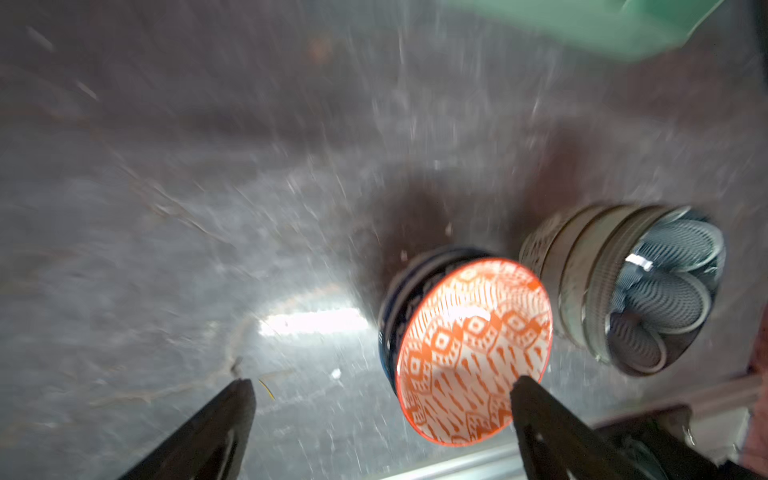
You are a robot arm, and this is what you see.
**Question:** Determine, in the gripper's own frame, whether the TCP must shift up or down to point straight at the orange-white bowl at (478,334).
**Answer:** Down.

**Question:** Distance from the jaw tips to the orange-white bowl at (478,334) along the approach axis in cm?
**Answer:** 7.4 cm.

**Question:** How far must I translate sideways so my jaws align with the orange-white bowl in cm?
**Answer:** 6.6 cm to the right.

